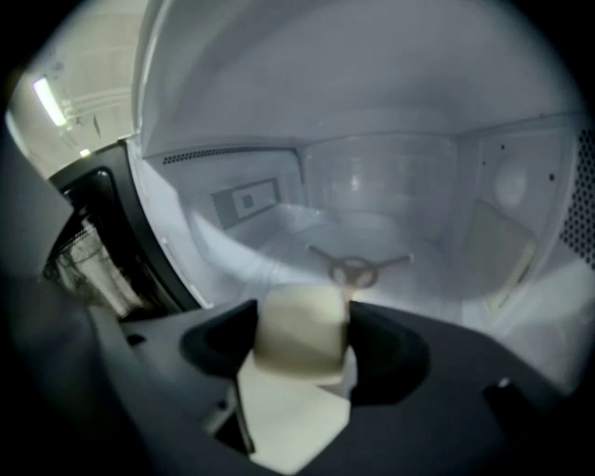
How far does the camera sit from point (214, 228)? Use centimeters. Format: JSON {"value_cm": 16.7}
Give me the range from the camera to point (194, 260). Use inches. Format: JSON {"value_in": 5.3}
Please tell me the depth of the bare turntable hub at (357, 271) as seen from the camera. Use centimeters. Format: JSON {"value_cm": 17.2}
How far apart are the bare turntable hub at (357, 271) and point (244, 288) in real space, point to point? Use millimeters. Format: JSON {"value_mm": 153}
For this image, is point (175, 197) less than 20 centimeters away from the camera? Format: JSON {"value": true}
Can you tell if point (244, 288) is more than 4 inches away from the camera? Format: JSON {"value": true}
